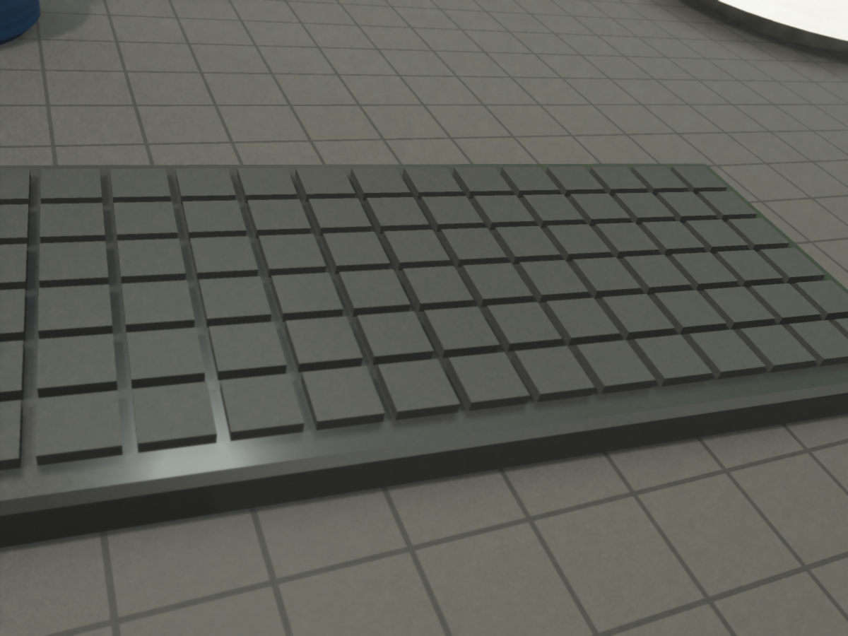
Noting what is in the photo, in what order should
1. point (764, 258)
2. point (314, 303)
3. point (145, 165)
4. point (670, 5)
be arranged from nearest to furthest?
point (314, 303), point (145, 165), point (764, 258), point (670, 5)

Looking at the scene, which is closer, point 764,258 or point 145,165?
point 145,165

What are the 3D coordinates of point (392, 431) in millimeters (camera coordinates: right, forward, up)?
(-7, 185, -26)

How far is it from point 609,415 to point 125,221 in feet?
0.465

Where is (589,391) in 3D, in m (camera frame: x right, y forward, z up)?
(0.042, 0.206, -0.019)

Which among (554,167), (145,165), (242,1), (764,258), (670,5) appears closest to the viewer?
(145,165)

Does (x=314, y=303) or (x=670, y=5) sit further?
(x=670, y=5)

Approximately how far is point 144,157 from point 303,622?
0.186 metres

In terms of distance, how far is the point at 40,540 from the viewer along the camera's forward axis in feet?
0.525

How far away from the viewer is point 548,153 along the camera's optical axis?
1.135 ft

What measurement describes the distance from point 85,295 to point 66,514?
2.37 inches

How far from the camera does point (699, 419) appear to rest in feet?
0.703

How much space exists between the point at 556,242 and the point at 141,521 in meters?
0.153

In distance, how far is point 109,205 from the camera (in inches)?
9.16

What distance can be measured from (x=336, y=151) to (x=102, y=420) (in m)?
0.172

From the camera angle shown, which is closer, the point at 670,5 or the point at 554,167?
the point at 554,167

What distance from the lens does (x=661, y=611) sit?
0.581 ft

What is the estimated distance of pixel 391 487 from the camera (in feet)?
0.622

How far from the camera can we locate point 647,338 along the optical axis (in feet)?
0.742

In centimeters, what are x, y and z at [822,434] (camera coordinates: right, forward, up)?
(11.7, 23.4, -3.4)

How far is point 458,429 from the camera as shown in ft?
0.620

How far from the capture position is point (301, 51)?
0.382 m

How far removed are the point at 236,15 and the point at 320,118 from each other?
0.111 m
